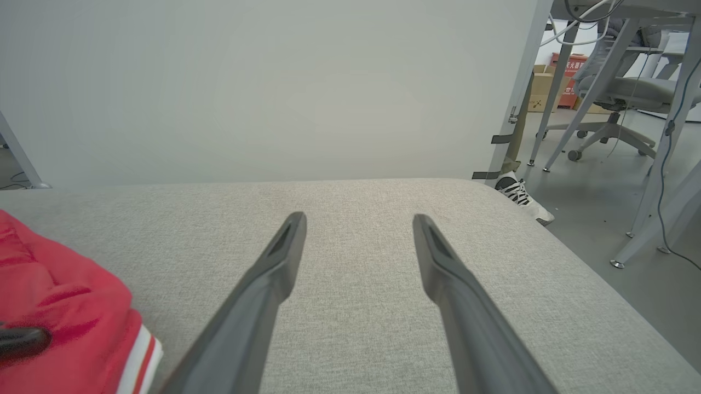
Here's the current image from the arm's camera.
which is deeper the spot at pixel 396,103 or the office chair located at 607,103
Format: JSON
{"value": "office chair located at 607,103"}
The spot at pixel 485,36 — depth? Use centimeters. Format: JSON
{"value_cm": 50.1}
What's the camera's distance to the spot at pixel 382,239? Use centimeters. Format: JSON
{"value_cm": 30.8}
